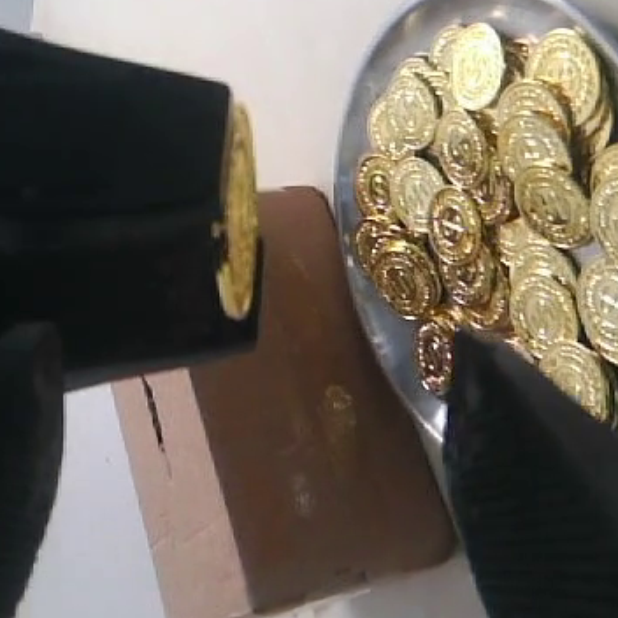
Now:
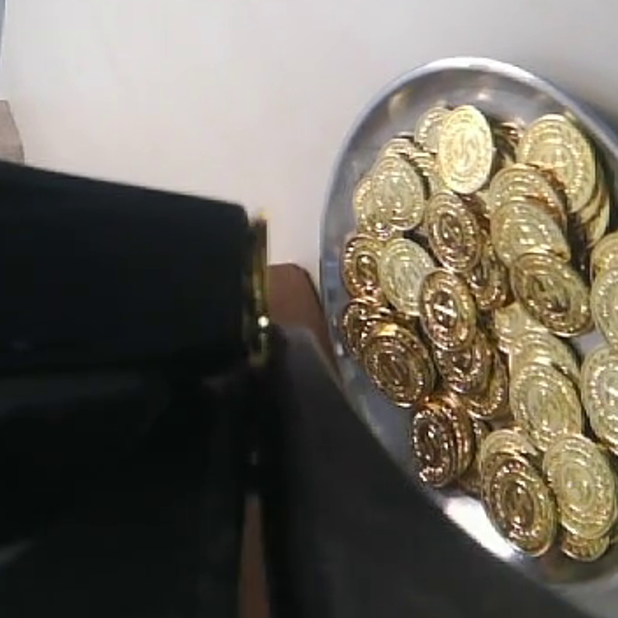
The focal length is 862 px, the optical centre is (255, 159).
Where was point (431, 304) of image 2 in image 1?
[439, 220]
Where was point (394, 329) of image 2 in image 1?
[403, 245]
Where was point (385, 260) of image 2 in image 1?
[397, 179]
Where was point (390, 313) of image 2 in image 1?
[400, 230]
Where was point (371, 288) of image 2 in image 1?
[383, 207]
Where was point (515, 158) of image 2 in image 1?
[524, 74]
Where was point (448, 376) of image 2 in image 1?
[453, 289]
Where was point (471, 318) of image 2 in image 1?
[476, 233]
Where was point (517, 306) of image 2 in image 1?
[521, 221]
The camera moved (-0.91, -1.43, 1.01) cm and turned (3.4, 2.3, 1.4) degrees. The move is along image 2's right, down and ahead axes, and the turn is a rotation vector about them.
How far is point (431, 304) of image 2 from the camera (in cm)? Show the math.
In image 1: (439, 220)
Lens distortion: small
Corrected for the turn = (439, 220) rotated by (-3.4, -2.3, -1.4) degrees = (406, 267)
Disparity in y = 267 − 304 = -37 px
Pixels from centre = 267 − 159 = 108 px
Depth = (focal length × move down − pixels from centre × move ahead) ÷ disparity = (862 × (-1.43) − 108 × 1.01) ÷ (-37) = (-1232.66 − 109.08) ÷ (-37) = -1341.74 ÷ (-37) = 36.3 cm
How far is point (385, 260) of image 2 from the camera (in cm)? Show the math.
In image 1: (397, 179)
Lens distortion: small
Corrected for the turn = (397, 179) rotated by (-3.4, -2.3, -1.4) degrees = (363, 227)
Disparity in y = 227 − 260 = -33 px
Pixels from centre = 227 − 159 = 68 px
Depth = (focal length × move down − pixels from centre × move ahead) ÷ disparity = (862 × (-1.43) − 68 × 1.01) ÷ (-33) = (-1232.66 − 68.68) ÷ (-33) = -1301.34 ÷ (-33) = 39.4 cm
